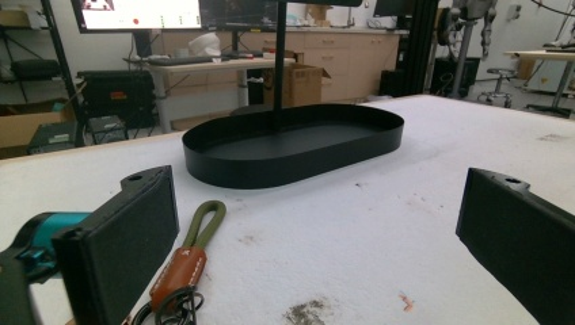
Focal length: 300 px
Operator: Distance from camera: which is greater, the keychain at pixel (x=191, y=256) or point (x=556, y=149)?
Robot: point (x=556, y=149)
Operator: How far would I have to move to get from the keychain at pixel (x=191, y=256) to point (x=250, y=283) in a straight line (cm)? Leave out the unit.
Robot: 3.8
Operator: Which is nearer in depth, point (x=341, y=241) or point (x=376, y=152)?
Robot: point (x=341, y=241)
Operator: Camera-wise, point (x=303, y=163) or point (x=250, y=283), which is closer?
Robot: point (x=250, y=283)
